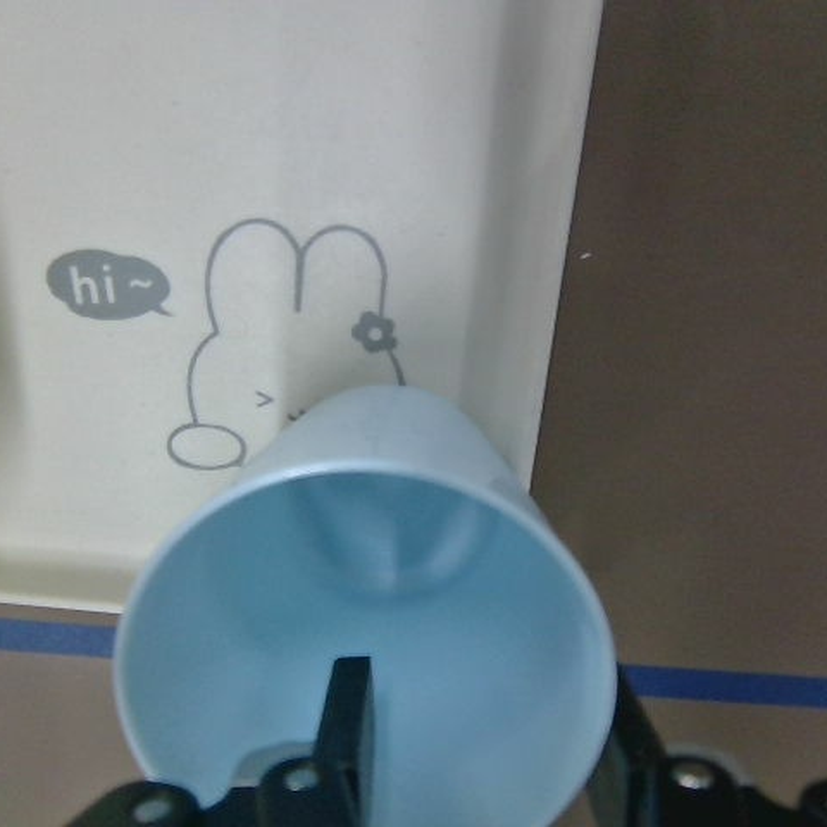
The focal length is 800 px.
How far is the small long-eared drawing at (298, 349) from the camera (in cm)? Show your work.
Physical size ≈ 4.7 cm
Edge pixels: (200, 341), (397, 357)
Apparent size = √((397 - 200)² + (357 - 341)²) = 198 px
Distance from the camera = focal length · physical size / apparent size = 800 · 4.7 / 198 = 19.0 cm
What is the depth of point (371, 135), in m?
0.176
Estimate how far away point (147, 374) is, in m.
0.193
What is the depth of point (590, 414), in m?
0.198
